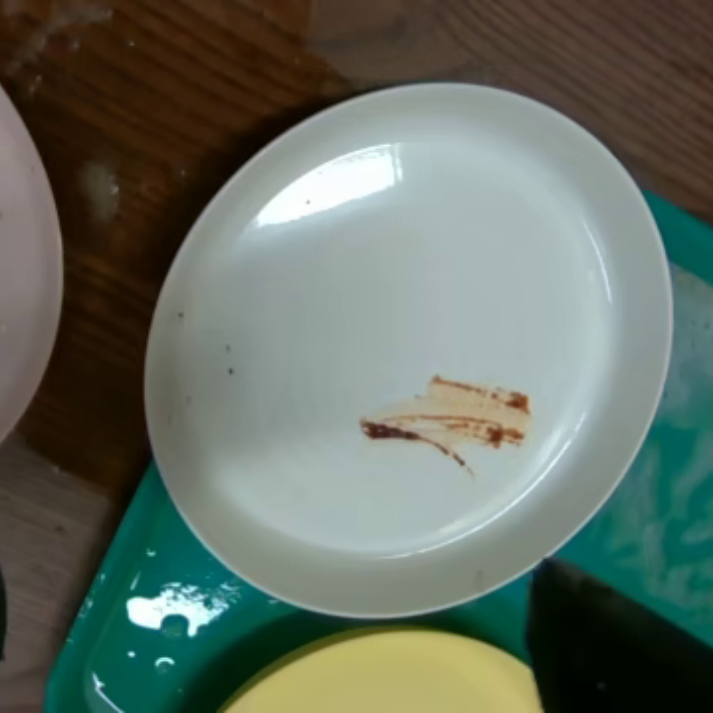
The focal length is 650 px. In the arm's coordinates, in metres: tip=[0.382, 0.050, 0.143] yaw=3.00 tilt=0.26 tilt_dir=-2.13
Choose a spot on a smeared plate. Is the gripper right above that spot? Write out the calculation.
Smeared plate: pixel (410, 347)
Going straight down, the gripper lands at: (222, 377)
Offset right in the image ≈ 0.067 m
Offset up in the image ≈ 0.009 m
Image right, in the arm's axes = (cos(yaw), sin(yaw)) = (cos(3.00), sin(3.00)) = (-0.990, 0.141)
Image up, in the arm's axes = (-sin(yaw), cos(yaw)) = (-0.141, -0.990)
Move = offset right * image right + offset up * image up = 0.067 * (-0.990, 0.141) + 0.009 * (-0.141, -0.990) = (-0.068, 0.001) m
Goal = tip + move = (0.382, 0.050) + (-0.068, 0.001) = (0.314, 0.051) m
Length of the move = sqrt((-0.068)^2 + 0.001^2) = 0.068 m
Lined up (within 0.02 m)? 0.068 >= 0.02, so no
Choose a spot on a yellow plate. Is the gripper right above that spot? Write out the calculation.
Yellow plate: pixel (393, 680)
Going straight down, the gripper lands at: (222, 377)
Offset right in the image ≈ 0.072 m
Offset up in the image ≈ -0.136 m
Image right, in the arm's axes = (cos(yaw), sin(yaw)) = (cos(3.00), sin(3.00)) = (-0.990, 0.141)
Image up, in the arm's axes = (-sin(yaw), cos(yaw)) = (-0.141, -0.990)
Move = offset right * image right + offset up * image up = 0.072 * (-0.990, 0.141) + (-0.136) * (-0.141, -0.990) = (-0.052, 0.145) m
Goal = tip + move = (0.382, 0.050) + (-0.052, 0.145) = (0.330, 0.195) m
Length of the move = sqrt((-0.052)^2 + 0.145^2) = 0.154 m
Lined up (within 0.02 m)? 0.154 >= 0.02, so no
